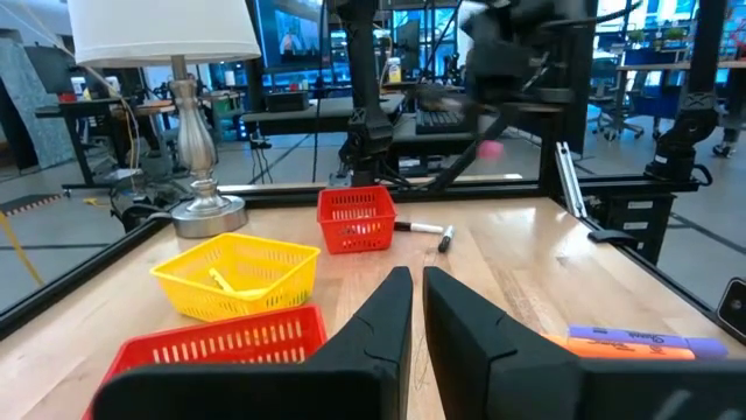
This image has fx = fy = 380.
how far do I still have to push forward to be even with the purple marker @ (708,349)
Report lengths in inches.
Approximately 6.3 inches
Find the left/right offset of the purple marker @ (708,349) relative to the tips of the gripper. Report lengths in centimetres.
26.7 centimetres to the right
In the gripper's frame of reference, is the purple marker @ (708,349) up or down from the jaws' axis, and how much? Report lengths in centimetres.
15.7 centimetres down
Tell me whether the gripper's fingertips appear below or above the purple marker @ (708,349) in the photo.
Above
